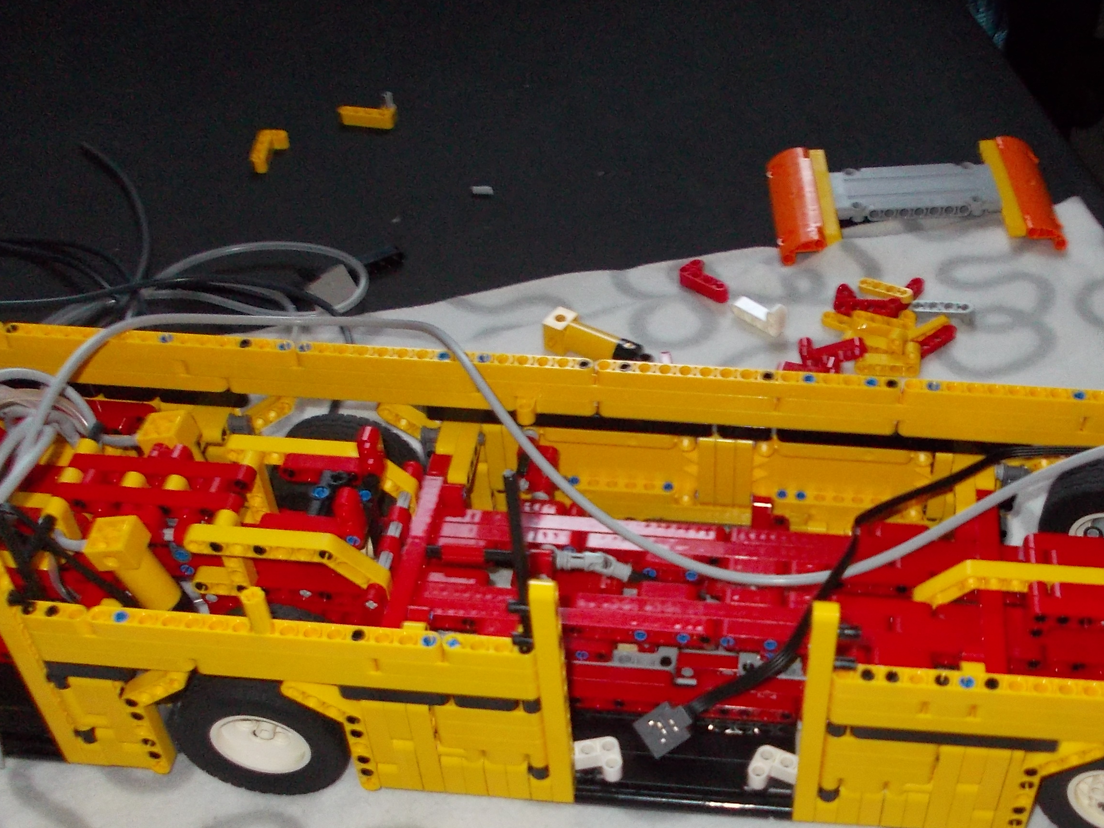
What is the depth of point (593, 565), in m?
0.54
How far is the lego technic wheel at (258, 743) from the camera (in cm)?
53.0
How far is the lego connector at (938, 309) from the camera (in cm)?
73.0
